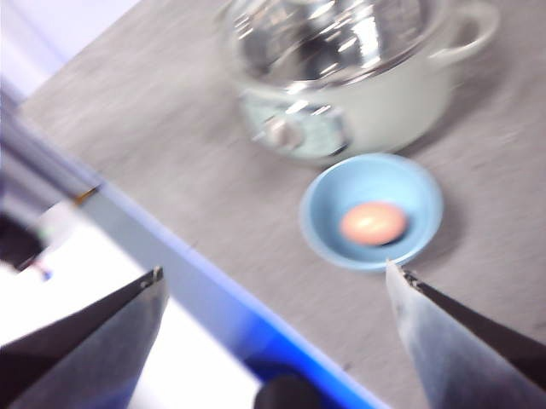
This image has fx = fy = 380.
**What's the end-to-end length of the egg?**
6.4 centimeters.

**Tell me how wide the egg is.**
4.1 centimeters.

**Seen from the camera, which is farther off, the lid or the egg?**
The lid.

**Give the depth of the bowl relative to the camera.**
38.4 centimeters.

